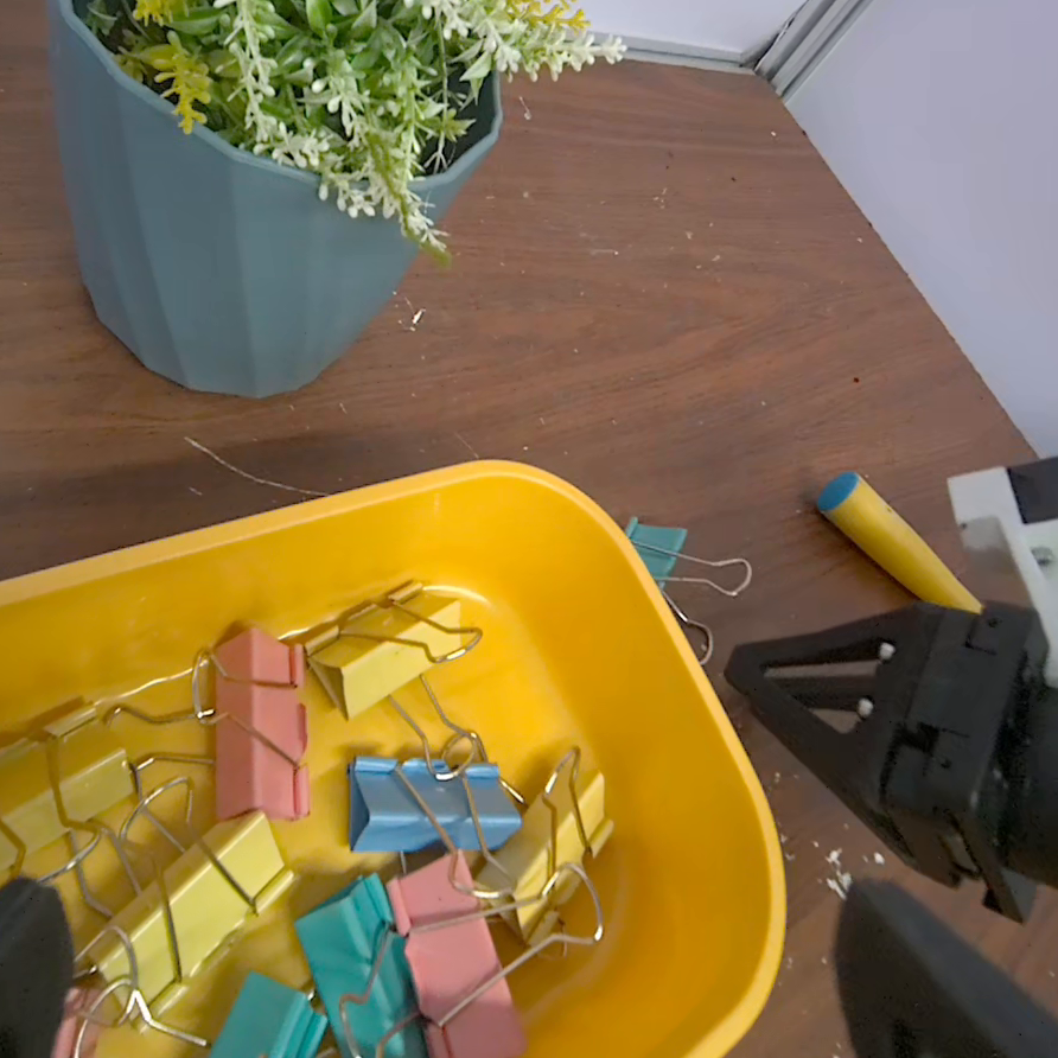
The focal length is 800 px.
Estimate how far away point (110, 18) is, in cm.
20.7
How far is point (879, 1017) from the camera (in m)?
0.084
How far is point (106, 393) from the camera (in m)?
0.288
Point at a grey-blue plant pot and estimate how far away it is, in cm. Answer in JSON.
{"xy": [237, 280], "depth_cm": 23.9}
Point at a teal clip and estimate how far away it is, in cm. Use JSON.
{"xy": [356, 953], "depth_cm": 22.0}
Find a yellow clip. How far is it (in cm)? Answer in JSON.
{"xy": [395, 636], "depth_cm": 27.1}
